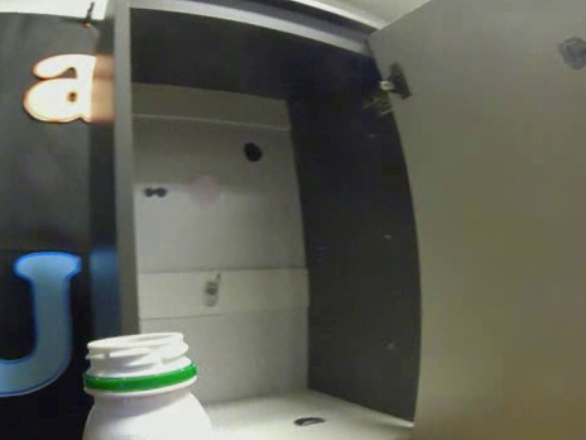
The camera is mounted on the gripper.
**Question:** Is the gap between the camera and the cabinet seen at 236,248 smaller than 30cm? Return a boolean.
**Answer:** False

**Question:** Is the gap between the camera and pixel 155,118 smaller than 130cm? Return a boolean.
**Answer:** True

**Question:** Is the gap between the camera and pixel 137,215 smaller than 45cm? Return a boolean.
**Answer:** False

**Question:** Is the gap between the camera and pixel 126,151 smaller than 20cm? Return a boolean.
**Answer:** False

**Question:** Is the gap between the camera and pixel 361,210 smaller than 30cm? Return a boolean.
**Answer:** False

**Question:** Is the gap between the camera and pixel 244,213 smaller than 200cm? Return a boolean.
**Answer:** True

